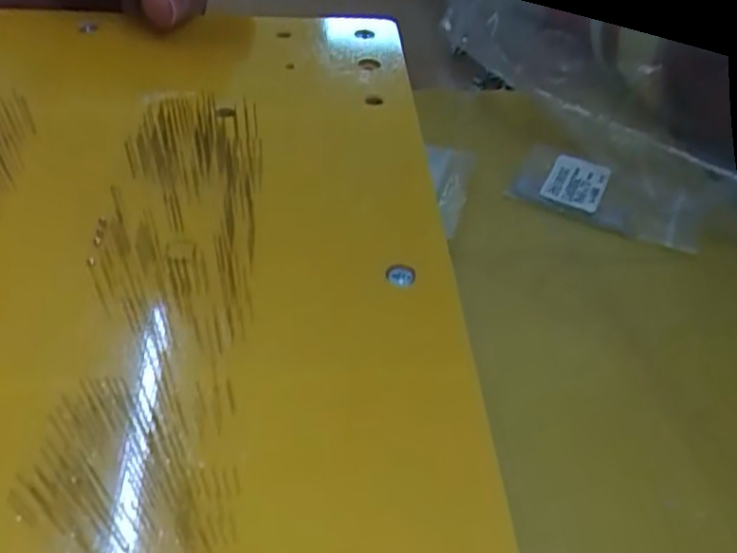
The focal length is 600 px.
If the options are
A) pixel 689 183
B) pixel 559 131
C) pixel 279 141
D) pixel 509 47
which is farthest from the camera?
pixel 509 47

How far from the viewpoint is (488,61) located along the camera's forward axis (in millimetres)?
296

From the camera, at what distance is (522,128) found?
25.1 centimetres

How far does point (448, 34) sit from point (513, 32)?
0.041 metres

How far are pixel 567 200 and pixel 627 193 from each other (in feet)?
0.075

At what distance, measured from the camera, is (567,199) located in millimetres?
216

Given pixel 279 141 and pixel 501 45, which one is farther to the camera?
pixel 501 45

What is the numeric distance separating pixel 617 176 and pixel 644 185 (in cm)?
1.1

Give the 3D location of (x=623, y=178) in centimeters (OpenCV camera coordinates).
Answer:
(9.5, -3.6, 22.3)

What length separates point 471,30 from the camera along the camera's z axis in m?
0.301

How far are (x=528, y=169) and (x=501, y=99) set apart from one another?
0.065 meters

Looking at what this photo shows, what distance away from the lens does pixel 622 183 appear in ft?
0.728

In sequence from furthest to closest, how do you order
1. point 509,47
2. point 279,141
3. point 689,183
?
point 509,47, point 689,183, point 279,141

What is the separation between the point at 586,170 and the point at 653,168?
2.3 centimetres

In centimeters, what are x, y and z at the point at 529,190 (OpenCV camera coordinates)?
(5.9, -3.1, 21.8)

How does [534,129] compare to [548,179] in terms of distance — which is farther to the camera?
[534,129]

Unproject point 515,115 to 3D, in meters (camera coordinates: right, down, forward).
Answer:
(0.064, -0.070, 0.261)

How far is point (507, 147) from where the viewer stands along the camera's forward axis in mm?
241

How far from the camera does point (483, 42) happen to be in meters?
0.291

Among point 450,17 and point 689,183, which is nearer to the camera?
point 689,183

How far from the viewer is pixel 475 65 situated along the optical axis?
309 millimetres

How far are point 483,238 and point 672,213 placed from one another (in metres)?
0.071

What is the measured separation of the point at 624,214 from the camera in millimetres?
213
